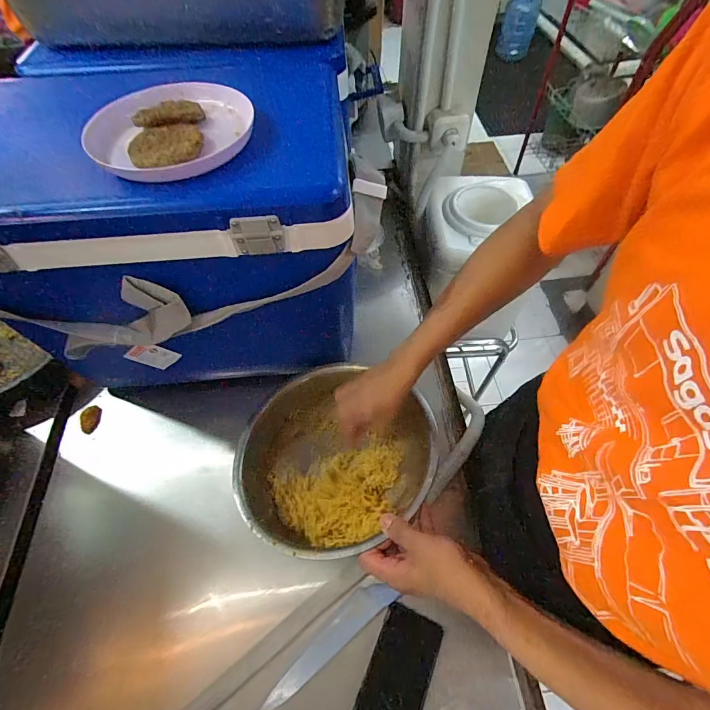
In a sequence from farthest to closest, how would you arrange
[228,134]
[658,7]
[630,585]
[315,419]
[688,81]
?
[658,7], [315,419], [228,134], [630,585], [688,81]

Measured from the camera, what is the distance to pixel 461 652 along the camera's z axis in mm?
490

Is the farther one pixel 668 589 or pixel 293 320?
pixel 293 320

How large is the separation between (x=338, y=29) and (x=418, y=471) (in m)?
0.675

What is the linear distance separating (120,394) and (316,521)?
42.8 cm

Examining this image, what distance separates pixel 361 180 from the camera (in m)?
0.461

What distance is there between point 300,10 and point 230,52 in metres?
0.120

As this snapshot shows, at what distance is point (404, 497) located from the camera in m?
0.554

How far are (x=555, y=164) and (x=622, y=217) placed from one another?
2.129m

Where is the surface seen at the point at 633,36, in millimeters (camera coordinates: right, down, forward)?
(1058, -1211, 1468)

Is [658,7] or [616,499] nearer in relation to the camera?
[616,499]

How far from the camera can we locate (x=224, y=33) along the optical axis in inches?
22.43

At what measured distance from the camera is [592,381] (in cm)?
31.8

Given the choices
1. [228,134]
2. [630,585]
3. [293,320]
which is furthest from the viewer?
[293,320]

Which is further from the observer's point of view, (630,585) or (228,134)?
(228,134)

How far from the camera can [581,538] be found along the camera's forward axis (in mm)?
292

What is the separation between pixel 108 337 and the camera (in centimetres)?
49.8

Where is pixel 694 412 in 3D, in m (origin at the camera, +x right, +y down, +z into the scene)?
(0.190, 0.032, 0.216)

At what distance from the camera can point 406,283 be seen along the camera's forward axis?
2.719ft

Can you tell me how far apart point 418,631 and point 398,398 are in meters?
0.305

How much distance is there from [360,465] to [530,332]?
4.429ft

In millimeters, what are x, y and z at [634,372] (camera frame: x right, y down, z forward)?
(192, 12, 266)

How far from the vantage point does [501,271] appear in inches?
17.30
